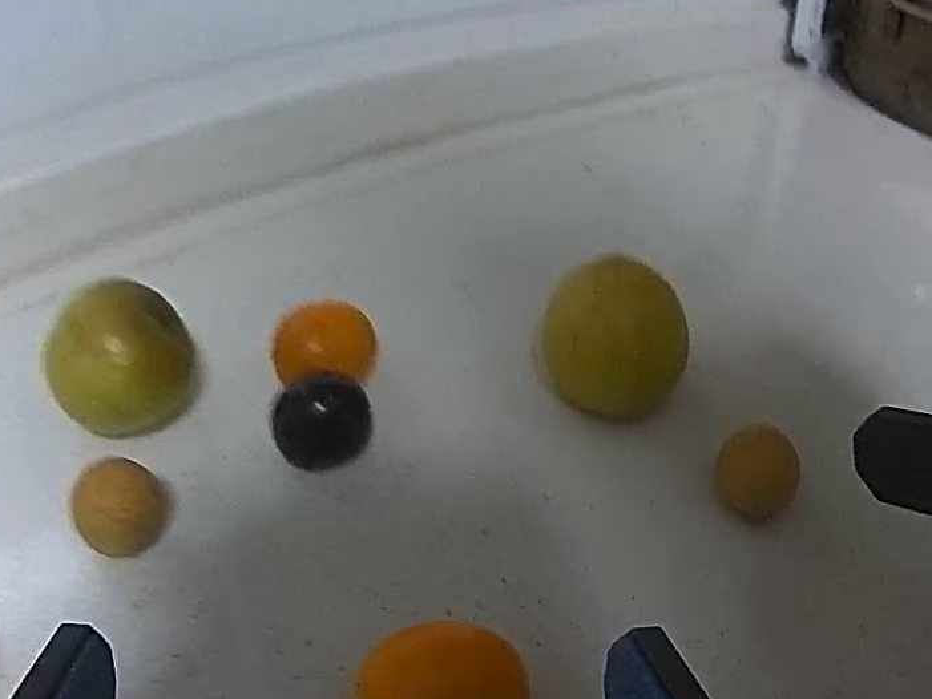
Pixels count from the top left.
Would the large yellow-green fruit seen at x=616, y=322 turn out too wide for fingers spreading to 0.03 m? Yes
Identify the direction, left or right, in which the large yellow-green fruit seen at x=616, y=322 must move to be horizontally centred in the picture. left
